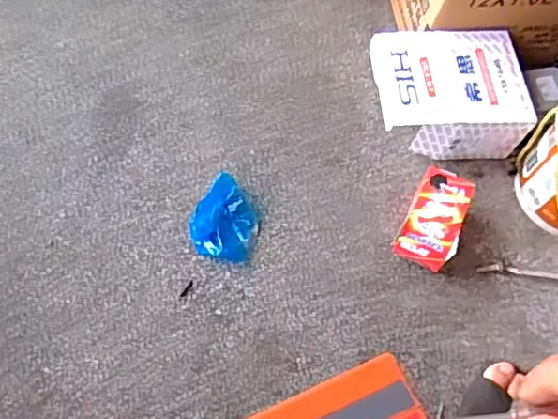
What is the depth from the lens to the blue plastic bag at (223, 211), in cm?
73.3
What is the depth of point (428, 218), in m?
0.698
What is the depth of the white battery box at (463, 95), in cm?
79.2
